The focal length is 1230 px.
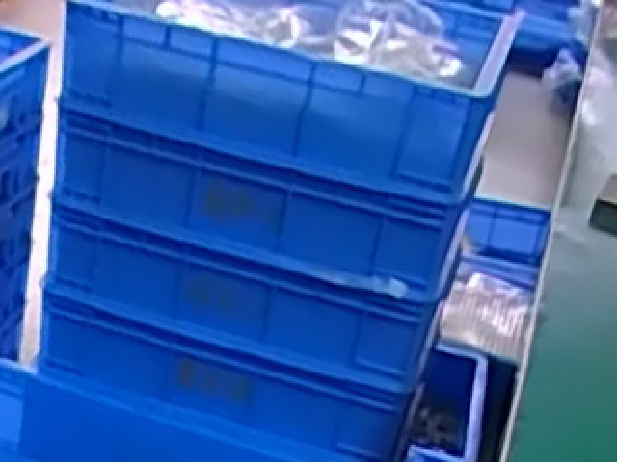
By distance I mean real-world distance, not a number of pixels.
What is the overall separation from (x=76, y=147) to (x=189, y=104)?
13.2cm

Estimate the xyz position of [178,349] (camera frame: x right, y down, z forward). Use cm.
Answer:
(-13.2, 12.0, 123.7)

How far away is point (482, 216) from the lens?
7.630 feet

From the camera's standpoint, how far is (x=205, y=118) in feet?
3.760

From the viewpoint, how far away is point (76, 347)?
1260 mm

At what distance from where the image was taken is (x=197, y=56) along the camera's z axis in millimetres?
1114

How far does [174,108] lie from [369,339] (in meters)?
0.289

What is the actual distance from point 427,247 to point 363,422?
0.666ft

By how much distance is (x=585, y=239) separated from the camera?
777 mm

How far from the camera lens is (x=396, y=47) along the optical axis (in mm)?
1180

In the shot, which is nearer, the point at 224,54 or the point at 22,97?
the point at 224,54

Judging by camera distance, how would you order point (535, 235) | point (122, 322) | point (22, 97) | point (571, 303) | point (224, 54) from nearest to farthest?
point (571, 303), point (224, 54), point (122, 322), point (22, 97), point (535, 235)

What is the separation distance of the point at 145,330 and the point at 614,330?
630 mm

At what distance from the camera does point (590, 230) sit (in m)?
0.783

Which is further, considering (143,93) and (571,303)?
(143,93)

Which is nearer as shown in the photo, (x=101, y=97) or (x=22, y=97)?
(x=101, y=97)

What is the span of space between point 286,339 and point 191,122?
0.766 ft

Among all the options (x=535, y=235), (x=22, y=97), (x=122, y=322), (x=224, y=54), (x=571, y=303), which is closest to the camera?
(x=571, y=303)

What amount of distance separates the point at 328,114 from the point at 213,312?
0.803ft

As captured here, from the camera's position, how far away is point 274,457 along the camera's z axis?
4.057ft

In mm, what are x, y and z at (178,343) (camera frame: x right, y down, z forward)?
(-131, 114, 1234)

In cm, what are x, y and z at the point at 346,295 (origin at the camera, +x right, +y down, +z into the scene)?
(3.5, 6.1, 117.0)

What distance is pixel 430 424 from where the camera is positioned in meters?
1.813
